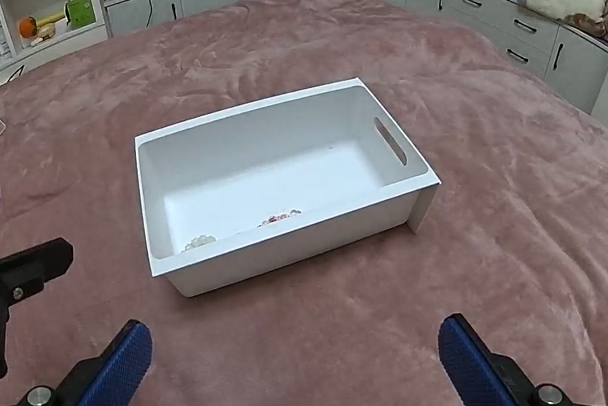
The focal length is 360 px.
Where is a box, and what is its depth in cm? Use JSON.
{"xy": [238, 269], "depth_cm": 35.0}
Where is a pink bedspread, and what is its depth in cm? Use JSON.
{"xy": [498, 209], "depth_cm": 42.2}
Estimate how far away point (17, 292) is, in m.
0.107
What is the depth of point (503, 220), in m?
0.410
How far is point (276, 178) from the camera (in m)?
0.465
